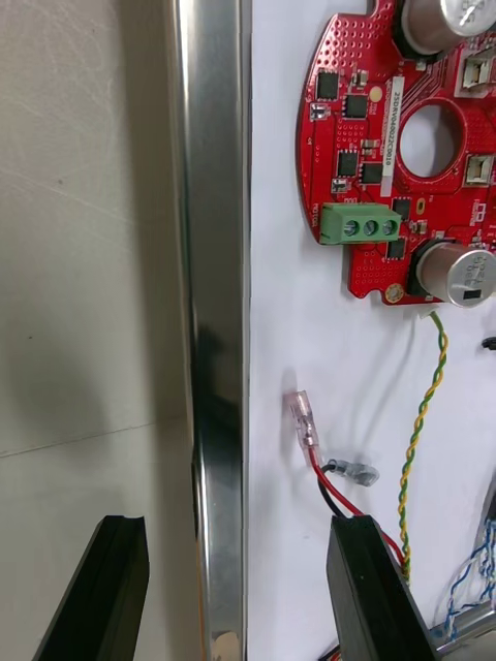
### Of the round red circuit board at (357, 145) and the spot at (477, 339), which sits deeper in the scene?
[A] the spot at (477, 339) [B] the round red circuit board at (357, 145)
A

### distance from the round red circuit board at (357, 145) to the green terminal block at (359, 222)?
21mm

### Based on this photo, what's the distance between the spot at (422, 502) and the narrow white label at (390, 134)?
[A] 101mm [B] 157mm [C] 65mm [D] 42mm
B

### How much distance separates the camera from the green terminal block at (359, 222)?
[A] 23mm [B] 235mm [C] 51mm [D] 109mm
D

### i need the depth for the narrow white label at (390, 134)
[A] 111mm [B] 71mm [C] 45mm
A

